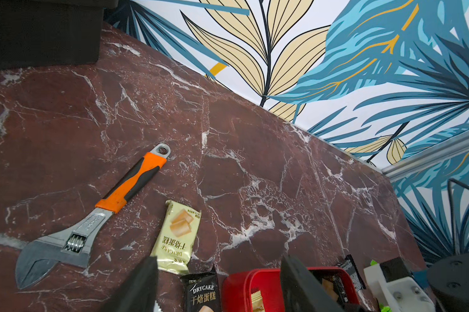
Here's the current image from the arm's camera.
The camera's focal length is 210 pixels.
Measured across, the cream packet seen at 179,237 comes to 2 in.
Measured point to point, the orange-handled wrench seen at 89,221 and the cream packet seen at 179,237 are 4 in apart.
